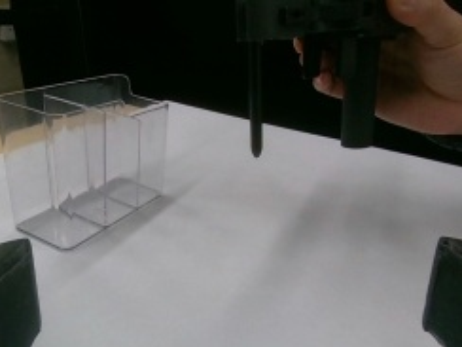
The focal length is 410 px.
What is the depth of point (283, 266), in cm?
30.7
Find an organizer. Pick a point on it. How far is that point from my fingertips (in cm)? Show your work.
Where the fingertips would meet: pixel (224, 254), depth ~ 11.4 cm
Organizer: pixel (82, 129), depth ~ 26.8 cm
Ahead = object depth - fingertip depth = 26.8 - 11.4 = 15.4 cm
Right of the fingertips ~ -8.0 cm
Down from the fingertips ~ -7.1 cm
Distance = sqrt(ahead**2 + right**2 + down**2) = sqrt(15.4**2 + (-8.0)**2 + (-7.1)**2) = 18.8 cm
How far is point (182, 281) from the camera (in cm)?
28.1
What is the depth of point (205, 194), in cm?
40.1
